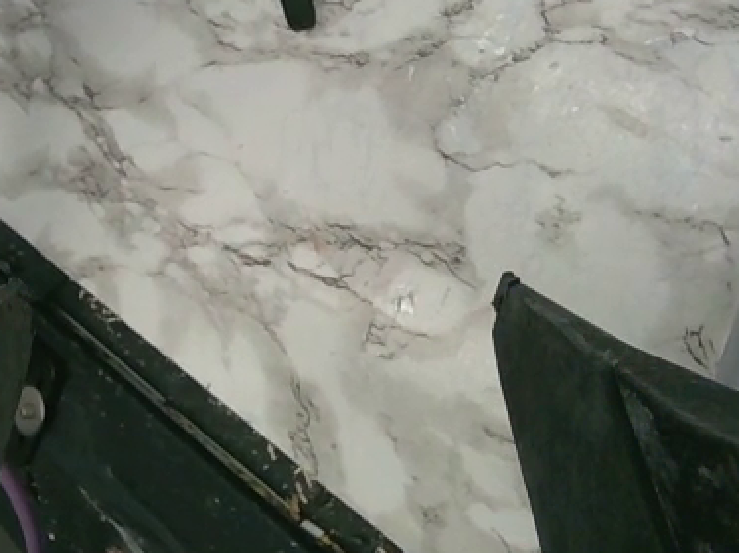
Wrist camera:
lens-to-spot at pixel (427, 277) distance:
31.2 centimeters
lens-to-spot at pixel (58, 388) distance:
43.6 centimeters
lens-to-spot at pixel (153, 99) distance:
40.1 centimeters
